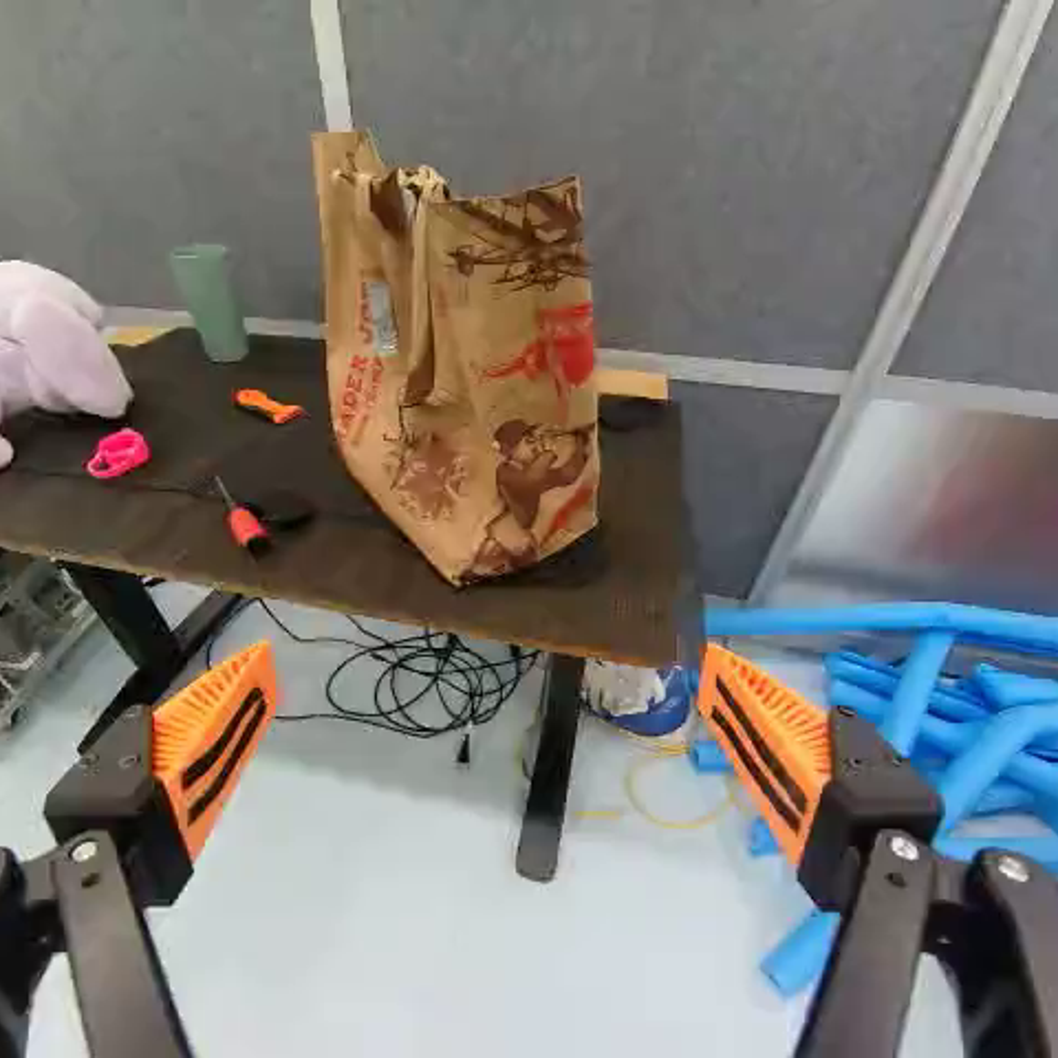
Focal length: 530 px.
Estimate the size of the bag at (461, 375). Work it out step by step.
Physical size ≈ 29.8 cm
Edges: (450, 198), (474, 578)
Apparent size = √((474 - 450)² + (578 - 198)²) = 381 px
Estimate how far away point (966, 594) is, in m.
1.048
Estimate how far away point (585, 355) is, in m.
0.401
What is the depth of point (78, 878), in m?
0.099
